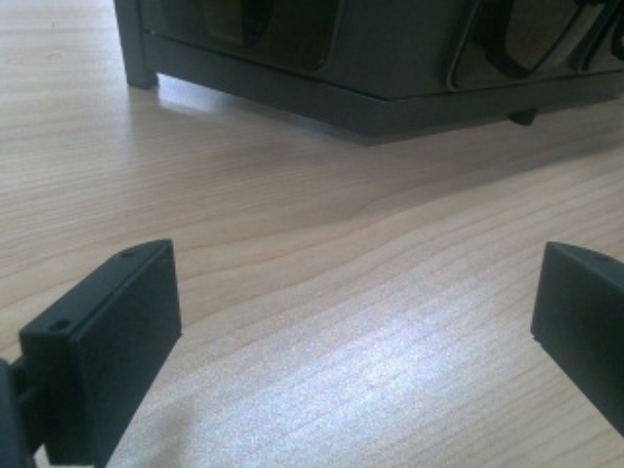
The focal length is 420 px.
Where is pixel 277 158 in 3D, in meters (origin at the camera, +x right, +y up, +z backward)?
(-0.014, 0.031, -0.174)

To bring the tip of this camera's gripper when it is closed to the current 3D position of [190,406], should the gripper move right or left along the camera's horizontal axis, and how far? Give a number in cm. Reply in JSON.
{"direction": "left", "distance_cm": 4.0}

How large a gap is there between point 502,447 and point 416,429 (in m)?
0.02

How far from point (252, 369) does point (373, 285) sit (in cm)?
4.6

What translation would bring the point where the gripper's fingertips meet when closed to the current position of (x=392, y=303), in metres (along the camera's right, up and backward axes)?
(0.013, -0.013, -0.014)

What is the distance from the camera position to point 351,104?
0.547ft

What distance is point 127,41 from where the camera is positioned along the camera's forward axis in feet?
0.62

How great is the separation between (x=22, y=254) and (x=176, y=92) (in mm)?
110

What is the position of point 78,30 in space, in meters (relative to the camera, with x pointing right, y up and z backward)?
(-0.131, 0.115, -0.240)

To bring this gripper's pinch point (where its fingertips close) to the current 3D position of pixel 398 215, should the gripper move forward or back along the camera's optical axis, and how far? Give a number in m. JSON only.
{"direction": "forward", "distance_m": 0.045}

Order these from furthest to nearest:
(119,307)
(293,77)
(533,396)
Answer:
(293,77)
(533,396)
(119,307)

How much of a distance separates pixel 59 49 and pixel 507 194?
0.23 m

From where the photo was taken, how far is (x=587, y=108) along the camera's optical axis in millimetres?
258

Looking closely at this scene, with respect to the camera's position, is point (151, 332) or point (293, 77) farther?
point (293, 77)

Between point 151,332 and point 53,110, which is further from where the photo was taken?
point 53,110

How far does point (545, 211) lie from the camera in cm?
17.2

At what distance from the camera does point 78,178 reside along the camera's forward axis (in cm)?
15.0

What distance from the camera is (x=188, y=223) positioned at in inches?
5.53

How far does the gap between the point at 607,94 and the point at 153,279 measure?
30.3 centimetres

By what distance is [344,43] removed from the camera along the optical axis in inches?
6.06

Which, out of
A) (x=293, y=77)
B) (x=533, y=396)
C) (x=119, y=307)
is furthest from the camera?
(x=293, y=77)

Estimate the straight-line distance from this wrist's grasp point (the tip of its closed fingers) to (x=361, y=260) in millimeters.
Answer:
26

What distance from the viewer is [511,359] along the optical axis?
0.12m

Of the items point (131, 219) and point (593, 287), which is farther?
point (131, 219)

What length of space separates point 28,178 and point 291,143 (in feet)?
0.32

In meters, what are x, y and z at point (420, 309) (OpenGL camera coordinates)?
(0.033, -0.023, -0.127)

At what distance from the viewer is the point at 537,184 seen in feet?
0.61
